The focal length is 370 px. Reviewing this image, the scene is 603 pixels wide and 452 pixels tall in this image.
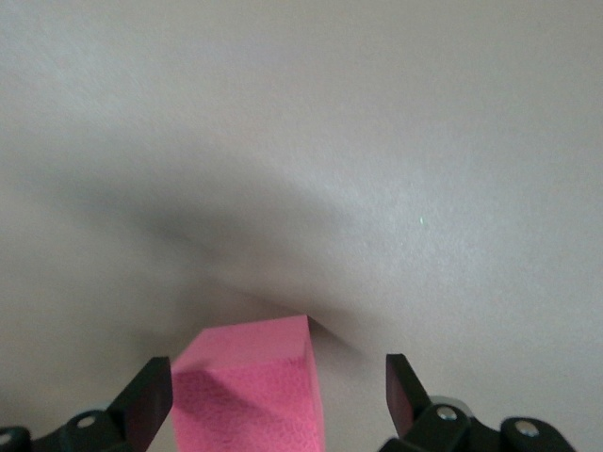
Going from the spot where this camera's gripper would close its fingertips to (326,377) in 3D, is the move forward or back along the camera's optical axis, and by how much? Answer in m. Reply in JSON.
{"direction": "forward", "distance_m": 0.040}

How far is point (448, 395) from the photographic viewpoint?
20.3 centimetres

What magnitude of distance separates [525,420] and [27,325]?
0.244m

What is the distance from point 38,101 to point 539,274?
0.967 ft

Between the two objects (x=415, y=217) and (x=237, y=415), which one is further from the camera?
(x=415, y=217)

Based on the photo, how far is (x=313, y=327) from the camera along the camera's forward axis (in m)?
0.203

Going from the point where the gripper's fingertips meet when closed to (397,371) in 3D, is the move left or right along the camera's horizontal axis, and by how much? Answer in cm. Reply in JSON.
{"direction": "right", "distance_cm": 4.5}

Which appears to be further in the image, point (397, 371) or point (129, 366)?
point (129, 366)

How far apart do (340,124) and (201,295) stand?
0.400 ft

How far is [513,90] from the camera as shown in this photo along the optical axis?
0.196m

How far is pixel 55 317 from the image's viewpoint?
0.206 metres

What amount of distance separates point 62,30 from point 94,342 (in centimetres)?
17.5

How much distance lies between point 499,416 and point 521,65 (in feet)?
0.639

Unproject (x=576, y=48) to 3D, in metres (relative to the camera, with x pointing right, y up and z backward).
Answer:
(0.146, 0.096, -0.194)

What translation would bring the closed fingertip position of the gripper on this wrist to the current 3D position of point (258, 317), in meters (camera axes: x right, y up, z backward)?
(-0.014, 0.009, -0.040)

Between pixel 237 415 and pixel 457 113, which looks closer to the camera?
pixel 237 415

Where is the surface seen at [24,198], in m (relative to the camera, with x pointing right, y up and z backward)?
(-0.158, 0.017, -0.204)

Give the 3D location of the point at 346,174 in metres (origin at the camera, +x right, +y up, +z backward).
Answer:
(0.023, 0.029, -0.200)

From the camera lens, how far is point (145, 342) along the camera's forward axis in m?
0.206

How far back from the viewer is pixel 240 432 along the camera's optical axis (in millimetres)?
147

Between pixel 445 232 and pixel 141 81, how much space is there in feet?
0.612

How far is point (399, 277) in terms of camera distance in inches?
7.92

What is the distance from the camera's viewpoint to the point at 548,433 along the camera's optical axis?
0.305 feet

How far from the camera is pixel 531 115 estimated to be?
196mm

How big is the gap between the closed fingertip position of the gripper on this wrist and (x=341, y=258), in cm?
6.5
